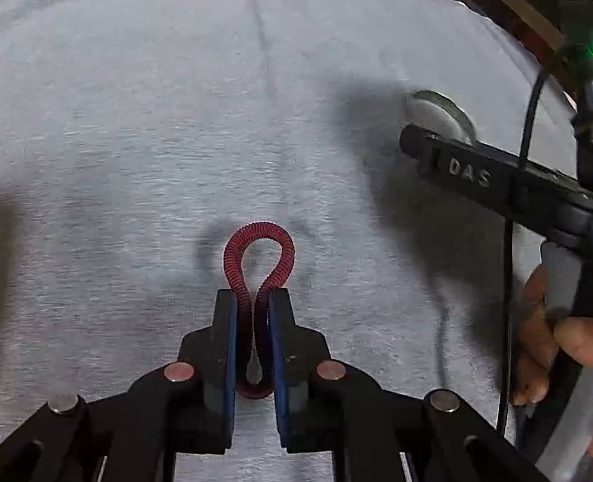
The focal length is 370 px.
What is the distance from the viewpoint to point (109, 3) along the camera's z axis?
233 mm

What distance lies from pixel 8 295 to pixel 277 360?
0.123 m

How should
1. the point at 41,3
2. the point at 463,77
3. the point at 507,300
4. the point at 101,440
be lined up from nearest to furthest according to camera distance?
the point at 101,440 < the point at 507,300 < the point at 41,3 < the point at 463,77

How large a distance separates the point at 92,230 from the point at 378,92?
206 millimetres

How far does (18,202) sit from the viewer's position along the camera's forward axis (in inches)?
5.56

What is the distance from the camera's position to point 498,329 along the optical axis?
17.7 centimetres

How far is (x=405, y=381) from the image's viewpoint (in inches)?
5.90

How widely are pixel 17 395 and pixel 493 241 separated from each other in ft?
0.843

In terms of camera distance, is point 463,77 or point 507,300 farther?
point 463,77

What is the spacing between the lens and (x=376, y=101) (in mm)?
238

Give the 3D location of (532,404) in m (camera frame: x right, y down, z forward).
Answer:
(0.122, 0.085, 0.148)

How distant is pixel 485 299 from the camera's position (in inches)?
7.22

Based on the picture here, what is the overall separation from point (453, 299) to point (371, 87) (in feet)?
0.510

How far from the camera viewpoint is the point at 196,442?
66mm

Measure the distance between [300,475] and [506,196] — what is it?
130mm

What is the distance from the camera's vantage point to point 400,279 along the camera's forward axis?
0.174 meters

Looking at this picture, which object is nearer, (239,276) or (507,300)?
(239,276)

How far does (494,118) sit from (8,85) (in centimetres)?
37.9

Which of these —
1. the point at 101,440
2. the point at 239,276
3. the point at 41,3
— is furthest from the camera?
the point at 41,3

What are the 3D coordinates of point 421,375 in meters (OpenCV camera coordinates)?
(0.057, 0.061, 0.153)

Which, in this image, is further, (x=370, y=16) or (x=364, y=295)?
(x=370, y=16)

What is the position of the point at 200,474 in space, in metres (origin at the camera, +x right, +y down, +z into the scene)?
(-0.032, 0.087, 0.114)

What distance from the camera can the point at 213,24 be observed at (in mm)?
241
